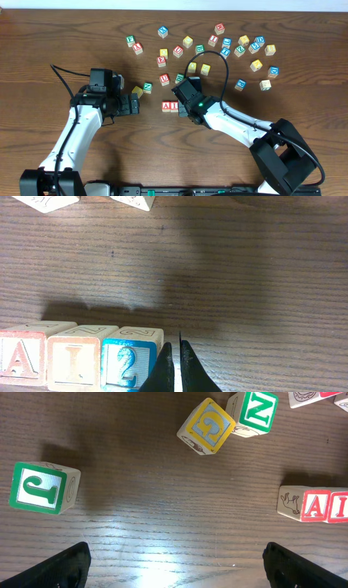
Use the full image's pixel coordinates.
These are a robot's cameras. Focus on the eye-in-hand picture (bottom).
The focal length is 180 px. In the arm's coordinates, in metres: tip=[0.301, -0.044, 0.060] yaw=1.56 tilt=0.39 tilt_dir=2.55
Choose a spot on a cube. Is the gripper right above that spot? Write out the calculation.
Cube: at (313, 506)
Going straight down, the gripper lands at: (156, 516)
Offset right in the image ≈ 0.141 m
Offset up in the image ≈ 0.011 m
Image right, in the arm's axes = (cos(yaw), sin(yaw)) = (cos(1.56), sin(1.56)) = (0.011, 1.000)
Image up, in the arm's axes = (-sin(yaw), cos(yaw)) = (-1.000, 0.011)
Move = offset right × image right + offset up × image up = 0.141 × (0.011, 1.000) + 0.011 × (-1.000, 0.011) = (-0.009, 0.141) m
New position = tip + move = (0.301, -0.044) + (-0.009, 0.141) = (0.292, 0.097) m
Distance to move = √((-0.009)² + 0.141²) = 0.141 m
Lined up (within 0.02 m)? 0.141 ≥ 0.02, so no
